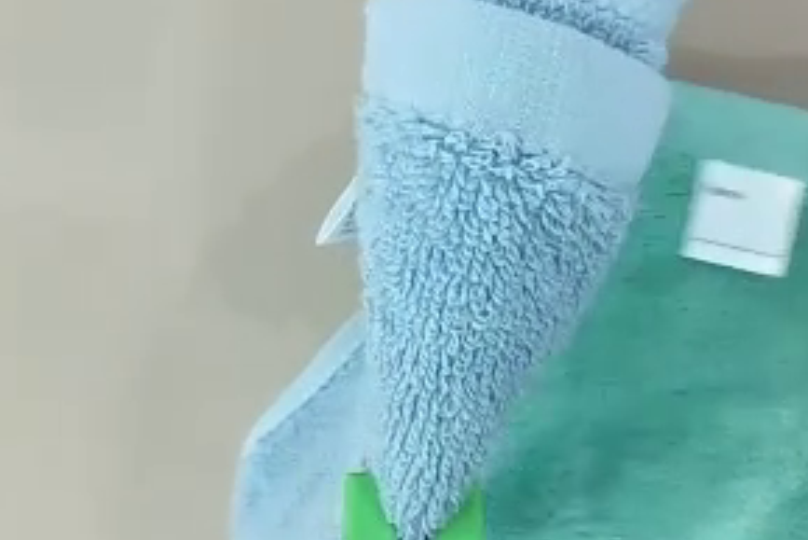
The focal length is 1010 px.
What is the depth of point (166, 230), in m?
0.38
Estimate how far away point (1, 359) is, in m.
0.41
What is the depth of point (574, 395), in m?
0.32
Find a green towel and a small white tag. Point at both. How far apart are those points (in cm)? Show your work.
Green towel: pixel (719, 477), depth ~ 31.0 cm
Small white tag: pixel (745, 208), depth ~ 30.0 cm
Difference across the image ~ 8.6 cm
Depth difference = 31.0 - 30.0 = 1.0 cm
Straight-line distance = sqrt(difference across the image**2 + depth difference**2) = sqrt(8.6**2 + 1.0**2) = 8.7 cm
